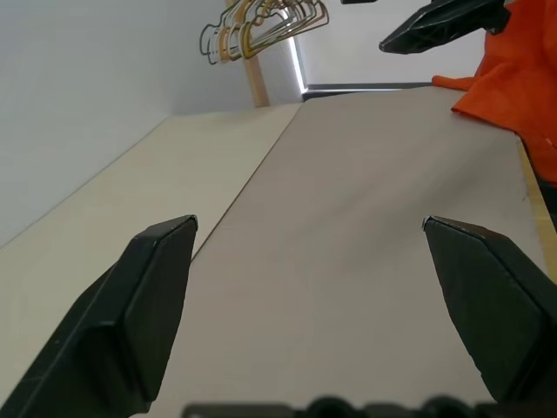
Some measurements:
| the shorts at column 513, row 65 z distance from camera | 523 millimetres |
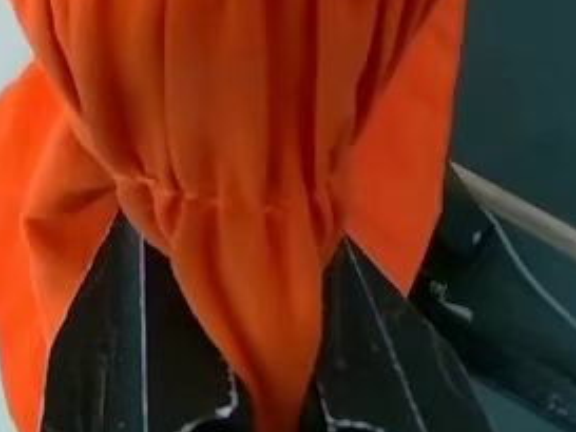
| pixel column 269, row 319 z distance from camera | 63 millimetres |
